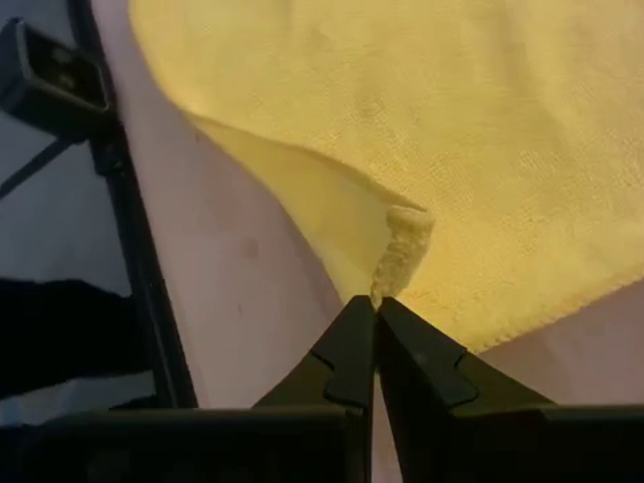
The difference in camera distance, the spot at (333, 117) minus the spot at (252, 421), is 15.0 cm.
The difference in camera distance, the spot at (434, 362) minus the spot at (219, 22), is -15.7 cm.
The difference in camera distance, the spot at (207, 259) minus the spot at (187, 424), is 17.3 cm.
